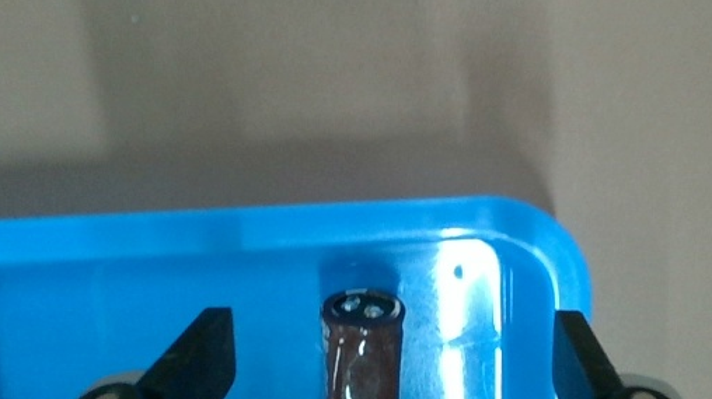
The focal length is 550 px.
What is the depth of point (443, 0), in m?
0.192
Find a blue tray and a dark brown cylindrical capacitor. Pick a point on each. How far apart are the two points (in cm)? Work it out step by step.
Blue tray: at (81, 297), depth ≈ 19.8 cm
Dark brown cylindrical capacitor: at (362, 318), depth ≈ 18.4 cm
Gap in the image plane ≈ 10.5 cm
Depth gap = 19.8 - 18.4 = 1.4 cm
Total distance = √(gap in the image plane² + depth gap²) = √(10.5² + 1.4²) = 10.6 cm
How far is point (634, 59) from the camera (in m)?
0.200
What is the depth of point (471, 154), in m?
0.202
